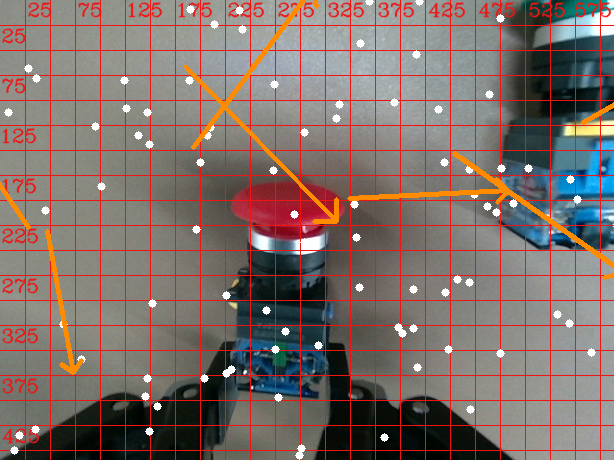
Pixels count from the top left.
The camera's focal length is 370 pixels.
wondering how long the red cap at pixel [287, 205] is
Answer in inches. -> 1.5 in
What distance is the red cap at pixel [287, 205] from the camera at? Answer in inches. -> 4.9 in
